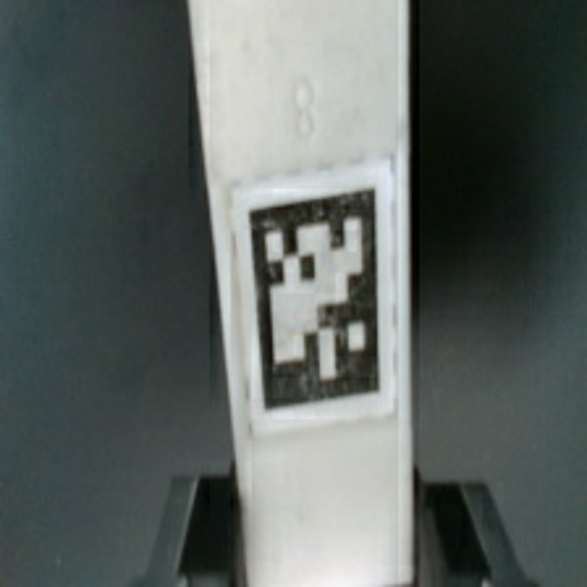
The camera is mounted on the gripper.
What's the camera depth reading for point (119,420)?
10.5 centimetres
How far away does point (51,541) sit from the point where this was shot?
11.1 centimetres
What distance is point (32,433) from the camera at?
10.5 centimetres
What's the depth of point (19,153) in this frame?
9.2 centimetres
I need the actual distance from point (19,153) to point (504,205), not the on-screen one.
11.0 centimetres
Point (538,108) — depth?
9.1 centimetres
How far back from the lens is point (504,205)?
9.5 centimetres
